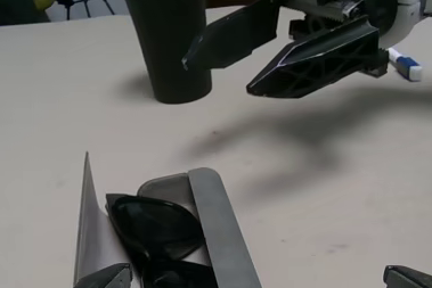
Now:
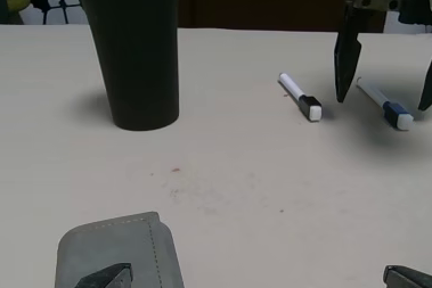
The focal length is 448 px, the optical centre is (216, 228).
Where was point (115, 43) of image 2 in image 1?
[154, 29]
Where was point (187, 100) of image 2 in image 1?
[218, 74]
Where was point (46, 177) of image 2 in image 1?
[105, 148]
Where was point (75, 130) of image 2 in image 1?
[123, 109]
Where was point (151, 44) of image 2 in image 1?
[184, 27]
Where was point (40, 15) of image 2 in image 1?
[64, 10]
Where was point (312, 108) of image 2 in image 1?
hidden
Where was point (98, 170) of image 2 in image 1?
[148, 139]
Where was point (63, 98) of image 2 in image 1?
[107, 83]
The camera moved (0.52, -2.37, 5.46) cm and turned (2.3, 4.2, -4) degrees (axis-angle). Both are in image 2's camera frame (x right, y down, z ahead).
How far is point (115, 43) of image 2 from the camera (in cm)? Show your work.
Same point in image 1: (154, 29)
Lens distortion: small
Without the rotation = (154, 29) rotated by (-2.3, -4.2, 4) degrees = (135, 43)
Disparity in x = 135 - 115 = 20 px
Pixels from centre = 135 - 216 = -81 px
Depth = (focal length · move right - pixels from centre · move ahead) / disparity = (448 · 0.52 - (-81) · 5.46) / 20 = (232.96 - (-442.26)) / 20 = 675.22 / 20 = 33.8 cm
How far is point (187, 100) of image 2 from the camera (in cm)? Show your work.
Same point in image 1: (218, 74)
Lens distortion: small
Without the rotation = (218, 74) rotated by (-2.3, -4.2, 4) degrees = (195, 93)
Disparity in x = 195 - 187 = 8 px, too small to triangulate
Depth ≈ 43.4 cm
